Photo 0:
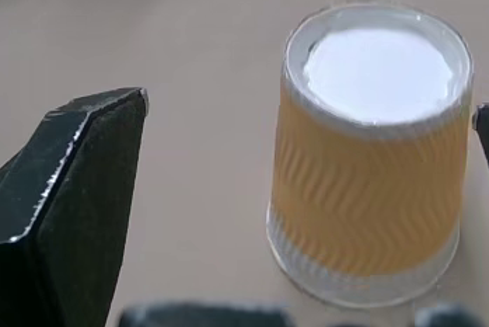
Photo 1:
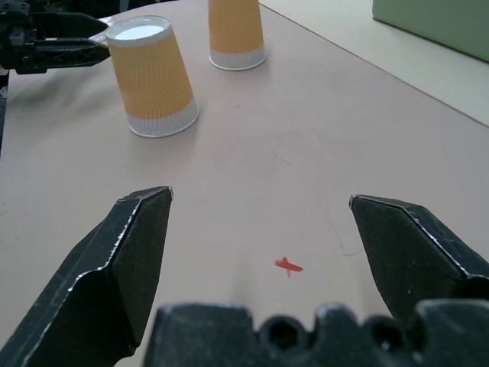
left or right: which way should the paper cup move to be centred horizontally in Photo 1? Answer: right
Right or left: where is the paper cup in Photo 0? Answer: right
